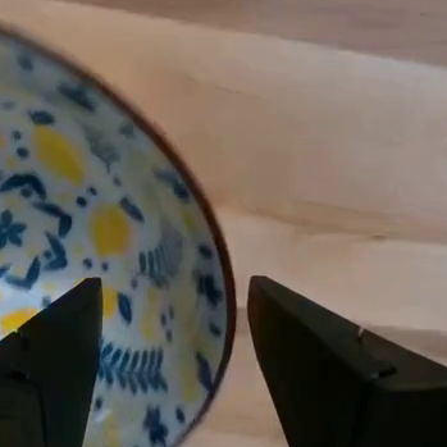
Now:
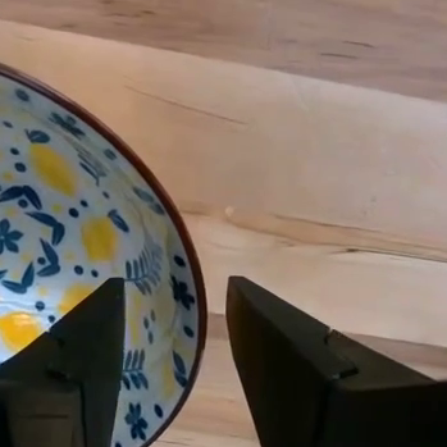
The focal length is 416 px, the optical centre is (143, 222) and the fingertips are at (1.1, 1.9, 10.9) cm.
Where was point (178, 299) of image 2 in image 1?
[203, 294]
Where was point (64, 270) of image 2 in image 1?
[72, 264]
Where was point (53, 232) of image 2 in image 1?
[59, 223]
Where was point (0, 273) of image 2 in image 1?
[3, 269]
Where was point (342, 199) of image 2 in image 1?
[369, 182]
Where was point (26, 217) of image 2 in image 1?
[30, 207]
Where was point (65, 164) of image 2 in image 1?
[73, 148]
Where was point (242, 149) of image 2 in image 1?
[263, 129]
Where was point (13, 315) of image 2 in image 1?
[18, 313]
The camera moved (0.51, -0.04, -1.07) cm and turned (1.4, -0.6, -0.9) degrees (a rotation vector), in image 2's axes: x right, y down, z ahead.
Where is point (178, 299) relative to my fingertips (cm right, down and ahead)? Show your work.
Same point in image 1: (203, 294)
Lens distortion: small
Corrected for the turn = (203, 294) rotated by (-1.4, 0.6, 0.9) degrees = (207, 306)
Disparity in x = 207 − 178 = 29 px
Pixels from centre = 207 − 143 = 64 px
Depth = (focal length × move right − pixels from centre × move ahead) ÷ disparity = (416 × 0.51 − 64 × (-1.07)) ÷ 29 = (212.16 − (-68.48)) ÷ 29 = 280.64 ÷ 29 = 9.7 cm
Right of the camera = (x − centre x) × depth ÷ focal length = (178 − 143) × 9.7 ÷ 416 = 0.8 cm
Down from the camera = (y − centre y) × depth ÷ focal length = (299 − 222) × 9.7 ÷ 416 = 1.8 cm
Offset = (right, down, depth) − fingertips = (0.8, 1.8, 9.7) − (1.1, 1.9, 10.9) = (-0.3, -0.1, -1.2) cm
Between the fingers? yes
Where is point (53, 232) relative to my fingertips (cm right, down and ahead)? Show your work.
Same point in image 1: (59, 223)
Lens distortion: small
Corrected for the turn = (59, 223) rotated by (-1.4, 0.6, 0.9) degrees = (63, 232)
Disparity in x = 63 − 53 = 10 px
Pixels from centre = 63 − 143 = -80 px
Depth = (focal length × move right − pixels from centre × move ahead) ÷ disparity = (416 × 0.51 − (-80) × (-1.07)) ÷ 10 = (212.16 − 85.6) ÷ 10 = 126.56 ÷ 10 = 12.7 cm
Right of the camera = (x − centre x) × depth ÷ focal length = (53 − 143) × 12.7 ÷ 416 = -2.7 cm
Down from the camera = (y − centre y) × depth ÷ focal length = (232 − 222) × 12.7 ÷ 416 = 0.3 cm
Offset = (right, down, depth) − fingertips = (-2.7, 0.3, 12.7) − (1.1, 1.9, 10.9) = (-3.8, -1.6, 1.8) cm
Between the fingers? no
